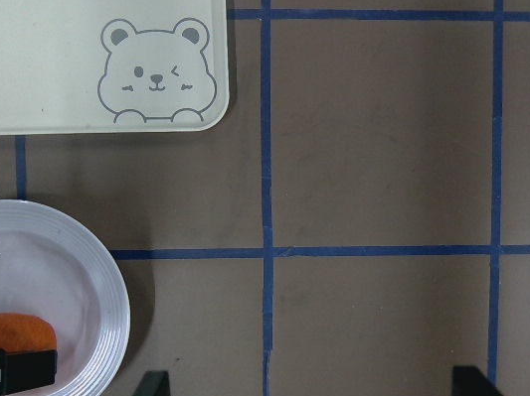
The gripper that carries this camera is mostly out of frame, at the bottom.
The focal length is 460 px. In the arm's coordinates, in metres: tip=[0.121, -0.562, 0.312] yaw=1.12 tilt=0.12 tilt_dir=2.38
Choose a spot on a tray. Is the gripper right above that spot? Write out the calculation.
Tray: pixel (54, 55)
Where the gripper would land: (275, 270)
Offset right in the picture ≈ -0.212 m
Offset up in the picture ≈ 0.218 m
Picture right, in the arm's axes = (cos(yaw), sin(yaw)) = (cos(1.12), sin(1.12)) = (0.436, 0.900)
Picture up, in the arm's axes = (-sin(yaw), cos(yaw)) = (-0.900, 0.436)
Move = offset right · picture right + offset up · picture up = -0.212 · (0.436, 0.900) + 0.218 · (-0.900, 0.436) = (-0.289, -0.096) m
Goal = tip + move = (0.121, -0.562) + (-0.289, -0.096) = (-0.168, -0.658) m
Length of the move = √((-0.289)² + (-0.096)²) = 0.305 m
Lined up (within 0.02 m)? 0.305 ≥ 0.02, so no
